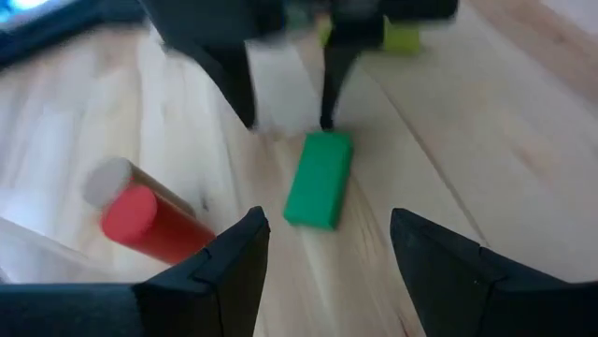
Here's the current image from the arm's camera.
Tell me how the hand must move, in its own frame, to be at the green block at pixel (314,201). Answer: 0.3 centimeters to the left, 2.0 centimeters down and 6.1 centimeters forward
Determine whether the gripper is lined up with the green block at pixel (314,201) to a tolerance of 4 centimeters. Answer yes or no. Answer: Yes
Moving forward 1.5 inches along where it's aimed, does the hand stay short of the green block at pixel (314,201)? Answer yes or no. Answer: Yes
